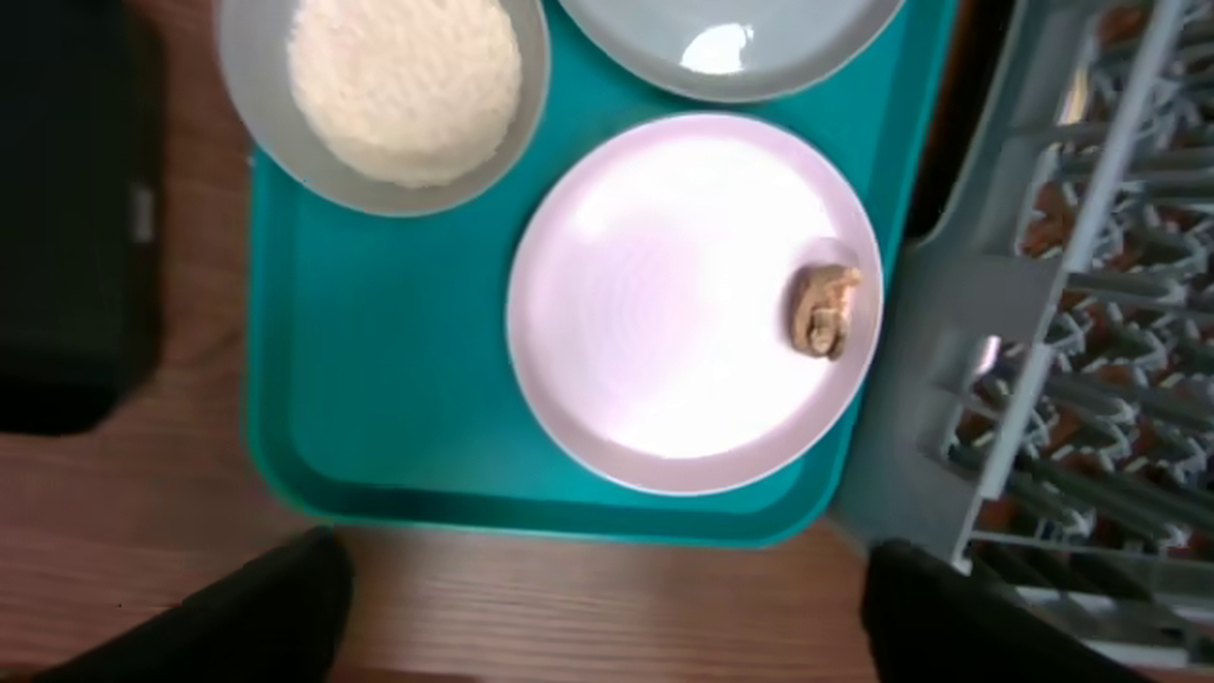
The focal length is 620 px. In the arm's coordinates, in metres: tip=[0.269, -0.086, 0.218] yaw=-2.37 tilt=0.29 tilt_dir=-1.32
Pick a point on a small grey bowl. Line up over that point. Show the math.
Small grey bowl: pixel (338, 183)
Spot straight below the gripper: (541, 325)
Offset right in the image ≈ -0.084 m
Offset up in the image ≈ 0.065 m
Image right, in the arm's axes = (cos(yaw), sin(yaw)) = (cos(-2.37), sin(-2.37)) = (-0.717, -0.697)
Image up, in the arm's axes = (-sin(yaw), cos(yaw)) = (0.697, -0.717)
Move = offset right · image right + offset up · image up = -0.084 · (-0.717, -0.697) + 0.065 · (0.697, -0.717) = (0.106, 0.012) m
Goal = tip + move = (0.269, -0.086) + (0.106, 0.012) = (0.375, -0.074) m
Distance to move = √(0.106² + 0.012²) = 0.107 m
Lined up before the move (within 0.02 m)? 0.107 ≥ 0.02, so no
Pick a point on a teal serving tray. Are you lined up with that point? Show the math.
Teal serving tray: pixel (399, 439)
Spot straight below the gripper: (541, 325)
Offset right in the image ≈ -0.072 m
Offset up in the image ≈ -0.060 m
Image right, in the arm's axes = (cos(yaw), sin(yaw)) = (cos(-2.37), sin(-2.37)) = (-0.717, -0.697)
Image up, in the arm's axes = (-sin(yaw), cos(yaw)) = (0.697, -0.717)
Move = offset right · image right + offset up · image up = -0.072 · (-0.717, -0.697) + (-0.060) · (0.697, -0.717) = (0.010, 0.093) m
Goal = tip + move = (0.269, -0.086) + (0.010, 0.093) = (0.279, 0.007) m
Distance to move = √(0.010² + 0.093²) = 0.094 m
Lined up (within 0.02 m)? 0.094 ≥ 0.02, so no
